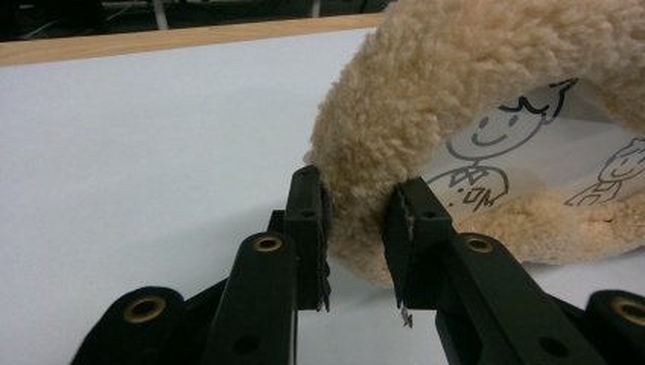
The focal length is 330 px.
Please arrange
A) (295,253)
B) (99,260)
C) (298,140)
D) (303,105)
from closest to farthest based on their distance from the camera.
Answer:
(295,253) → (99,260) → (298,140) → (303,105)

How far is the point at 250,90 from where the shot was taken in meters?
0.291

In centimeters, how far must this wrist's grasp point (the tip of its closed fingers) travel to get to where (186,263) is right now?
10.8

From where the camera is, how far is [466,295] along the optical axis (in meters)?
0.064

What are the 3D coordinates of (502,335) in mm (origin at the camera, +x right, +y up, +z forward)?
(28, -24, 51)

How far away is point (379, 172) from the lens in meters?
0.091

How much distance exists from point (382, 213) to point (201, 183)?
0.492 feet

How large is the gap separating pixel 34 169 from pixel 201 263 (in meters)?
0.129

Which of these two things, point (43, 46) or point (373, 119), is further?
point (43, 46)

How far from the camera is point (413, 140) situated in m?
0.087

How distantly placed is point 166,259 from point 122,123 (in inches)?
4.95

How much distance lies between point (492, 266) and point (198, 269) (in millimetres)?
149

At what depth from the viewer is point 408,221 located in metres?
0.079

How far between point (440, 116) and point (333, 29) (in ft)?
1.212

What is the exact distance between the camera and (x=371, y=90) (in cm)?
8.6

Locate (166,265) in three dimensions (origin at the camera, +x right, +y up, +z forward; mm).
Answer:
(-82, -43, 172)

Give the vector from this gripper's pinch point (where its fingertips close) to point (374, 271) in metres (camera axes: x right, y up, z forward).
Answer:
(0.009, -0.024, 0.005)

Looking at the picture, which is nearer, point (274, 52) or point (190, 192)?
point (190, 192)

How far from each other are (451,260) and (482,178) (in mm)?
72

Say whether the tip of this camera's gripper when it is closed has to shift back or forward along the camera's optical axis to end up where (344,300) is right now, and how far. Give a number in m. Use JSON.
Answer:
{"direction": "forward", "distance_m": 0.058}

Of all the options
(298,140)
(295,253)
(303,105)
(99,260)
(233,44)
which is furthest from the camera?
(233,44)

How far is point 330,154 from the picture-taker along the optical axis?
0.313 ft

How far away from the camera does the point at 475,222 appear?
0.504 ft

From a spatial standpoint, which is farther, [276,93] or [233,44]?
[233,44]

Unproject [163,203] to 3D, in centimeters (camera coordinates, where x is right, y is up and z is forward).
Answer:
(-9.6, -1.2, 19.9)

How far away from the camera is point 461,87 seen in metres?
0.081

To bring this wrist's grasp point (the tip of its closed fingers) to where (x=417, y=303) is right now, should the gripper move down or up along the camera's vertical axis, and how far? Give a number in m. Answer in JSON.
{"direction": "down", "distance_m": 0.023}
